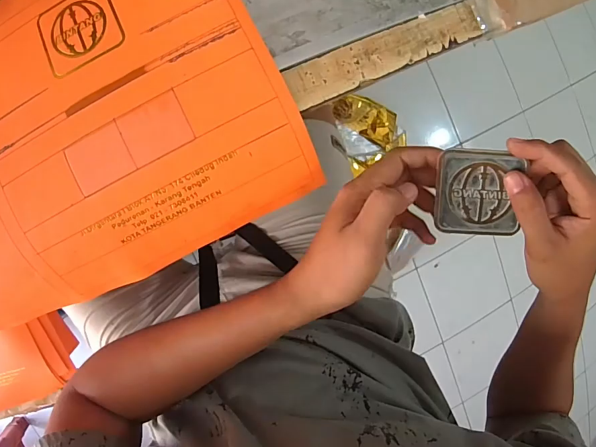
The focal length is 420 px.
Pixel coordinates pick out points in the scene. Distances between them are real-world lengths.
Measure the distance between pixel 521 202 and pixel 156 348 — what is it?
0.303 meters

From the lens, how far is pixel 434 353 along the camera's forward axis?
1.317 m

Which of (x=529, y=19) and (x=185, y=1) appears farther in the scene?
(x=529, y=19)

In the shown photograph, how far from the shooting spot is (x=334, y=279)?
28.2cm

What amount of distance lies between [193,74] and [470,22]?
9.51 inches

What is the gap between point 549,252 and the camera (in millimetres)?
257

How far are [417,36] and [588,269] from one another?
0.238 metres

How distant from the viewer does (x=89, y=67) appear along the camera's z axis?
270 millimetres

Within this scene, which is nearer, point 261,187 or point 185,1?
point 185,1

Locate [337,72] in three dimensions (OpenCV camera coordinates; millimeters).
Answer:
(31, -114, 300)

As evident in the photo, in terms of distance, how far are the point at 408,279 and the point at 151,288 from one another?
93.0 cm

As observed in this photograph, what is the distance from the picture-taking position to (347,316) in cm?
46.3

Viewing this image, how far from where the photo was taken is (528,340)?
13.35 inches

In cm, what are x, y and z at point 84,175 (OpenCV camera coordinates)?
(-16.1, -3.1, 28.1)

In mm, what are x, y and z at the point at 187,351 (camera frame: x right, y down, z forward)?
(-88, 106, 319)

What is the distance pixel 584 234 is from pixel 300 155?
225 millimetres

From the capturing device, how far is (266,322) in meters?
0.308

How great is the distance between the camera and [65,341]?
28.16 inches

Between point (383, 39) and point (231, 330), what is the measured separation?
260 mm

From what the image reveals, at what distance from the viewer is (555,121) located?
50.45 inches
